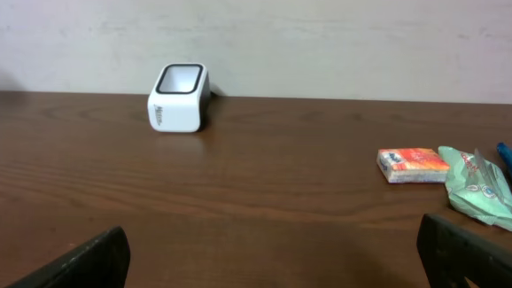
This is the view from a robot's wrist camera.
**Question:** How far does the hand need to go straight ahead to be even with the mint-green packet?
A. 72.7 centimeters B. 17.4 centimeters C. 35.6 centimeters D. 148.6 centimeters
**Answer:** B

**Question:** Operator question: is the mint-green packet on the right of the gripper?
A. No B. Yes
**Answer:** B

